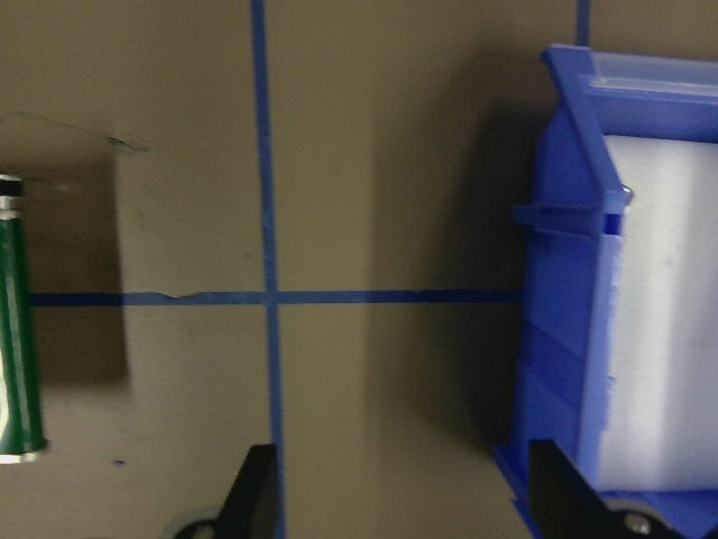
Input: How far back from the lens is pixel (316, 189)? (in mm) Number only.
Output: 409
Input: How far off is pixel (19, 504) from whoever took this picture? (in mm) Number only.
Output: 429
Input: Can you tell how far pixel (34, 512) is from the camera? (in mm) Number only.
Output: 430
